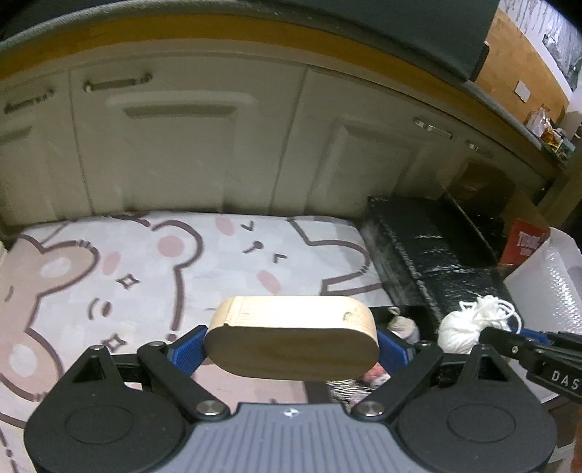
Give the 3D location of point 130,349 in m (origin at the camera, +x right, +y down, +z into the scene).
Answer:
(-0.201, 0.109, 0.280)

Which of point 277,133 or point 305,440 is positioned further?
point 277,133

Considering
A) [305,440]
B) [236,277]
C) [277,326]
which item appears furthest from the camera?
[236,277]

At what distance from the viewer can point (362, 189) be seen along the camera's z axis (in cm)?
49.4

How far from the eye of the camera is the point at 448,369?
8.1 centimetres

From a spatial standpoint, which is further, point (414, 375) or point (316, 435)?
point (414, 375)

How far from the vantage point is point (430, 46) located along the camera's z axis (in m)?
0.248

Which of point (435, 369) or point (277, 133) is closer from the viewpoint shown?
point (435, 369)

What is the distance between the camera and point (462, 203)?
1.847 ft

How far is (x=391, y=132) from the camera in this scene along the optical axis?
39.5 centimetres

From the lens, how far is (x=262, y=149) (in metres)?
0.387

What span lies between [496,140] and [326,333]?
2.044 feet

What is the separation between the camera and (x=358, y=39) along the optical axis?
0.248 metres

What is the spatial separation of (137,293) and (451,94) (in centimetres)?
56.7

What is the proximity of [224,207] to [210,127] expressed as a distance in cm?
15.7

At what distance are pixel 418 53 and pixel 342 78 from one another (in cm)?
11.8

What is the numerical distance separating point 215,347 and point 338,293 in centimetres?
34.0

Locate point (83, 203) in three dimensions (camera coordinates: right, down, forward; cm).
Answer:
(-37.1, -10.1, 36.8)

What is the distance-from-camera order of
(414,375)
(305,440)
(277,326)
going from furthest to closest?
(277,326) > (414,375) > (305,440)

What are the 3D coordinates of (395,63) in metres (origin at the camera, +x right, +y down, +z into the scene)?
(0.139, -0.270, 0.281)

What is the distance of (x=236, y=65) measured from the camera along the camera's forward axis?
0.903 feet

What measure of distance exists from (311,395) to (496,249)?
0.524 m

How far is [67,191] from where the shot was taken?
0.335 metres
